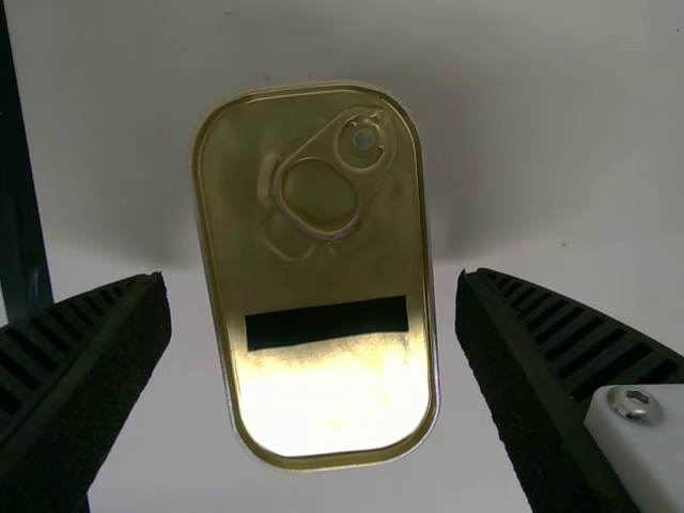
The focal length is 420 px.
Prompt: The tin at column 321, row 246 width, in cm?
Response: 6.0 cm

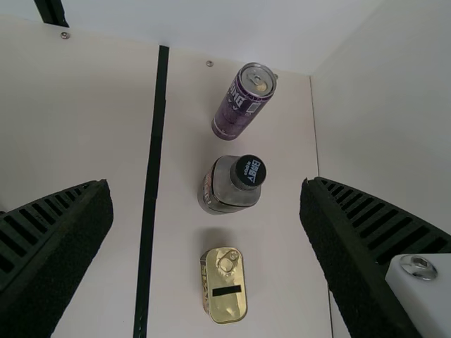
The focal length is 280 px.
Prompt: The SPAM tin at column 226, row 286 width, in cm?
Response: 6.0 cm

